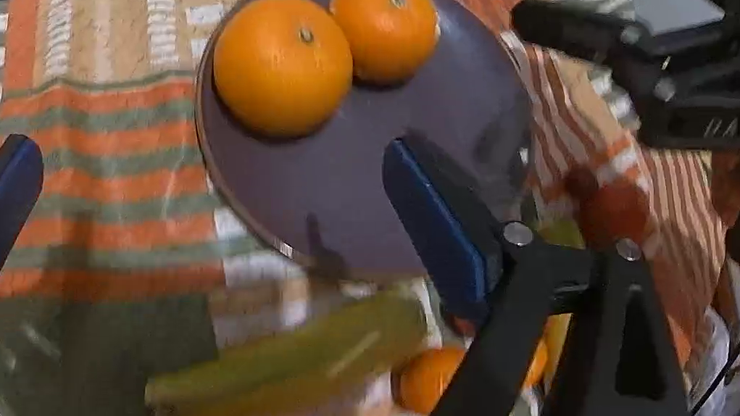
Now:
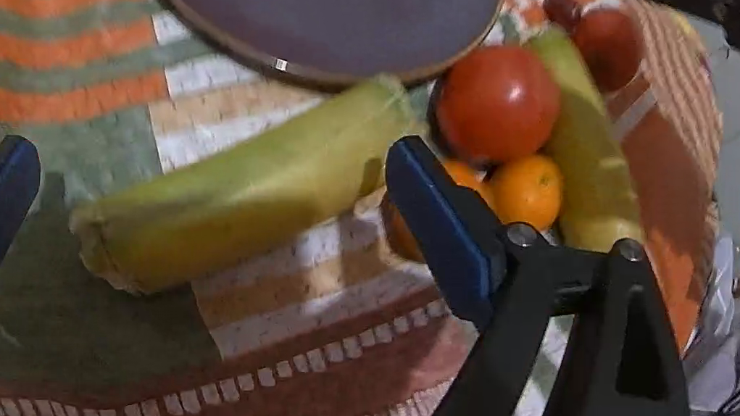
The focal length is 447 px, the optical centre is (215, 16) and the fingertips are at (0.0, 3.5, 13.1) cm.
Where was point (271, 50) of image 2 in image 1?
[317, 255]
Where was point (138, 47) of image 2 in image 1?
[199, 239]
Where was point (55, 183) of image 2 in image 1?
[127, 358]
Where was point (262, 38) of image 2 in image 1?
[309, 244]
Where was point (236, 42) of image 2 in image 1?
[287, 247]
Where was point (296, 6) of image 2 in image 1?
[342, 204]
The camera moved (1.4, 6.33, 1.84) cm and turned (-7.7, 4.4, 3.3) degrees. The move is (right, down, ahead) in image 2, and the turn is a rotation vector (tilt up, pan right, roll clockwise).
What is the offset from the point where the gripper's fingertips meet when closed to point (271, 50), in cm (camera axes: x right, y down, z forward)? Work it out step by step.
Same point in image 1: (317, 255)
Lens distortion: too large to triangulate
Estimated depth ≈ 16.6 cm
Right of the camera = (x − centre x) × depth ÷ focal length = (271 − 215) × 16.6 ÷ 447 = 2.1 cm
Down from the camera = (y − centre y) × depth ÷ focal length = (50 − 16) × 16.6 ÷ 447 = 1.3 cm
From the fingertips = (right, down, depth) − fingertips = (2.1, 1.3, 16.6) − (0.0, 3.5, 13.1) = (2.1, -2.2, 3.5) cm
Between the fingers? no
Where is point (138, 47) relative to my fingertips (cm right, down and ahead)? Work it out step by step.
Same point in image 1: (199, 239)
Lens distortion: too large to triangulate
Estimated depth ≈ 17.6 cm
Right of the camera = (x − centre x) × depth ÷ focal length = (138 − 215) × 17.6 ÷ 447 = -3.0 cm
Down from the camera = (y − centre y) × depth ÷ focal length = (47 − 16) × 17.6 ÷ 447 = 1.2 cm
From the fingertips = (right, down, depth) − fingertips = (-3.0, 1.2, 17.6) − (0.0, 3.5, 13.1) = (-3.0, -2.3, 4.5) cm
Between the fingers? no
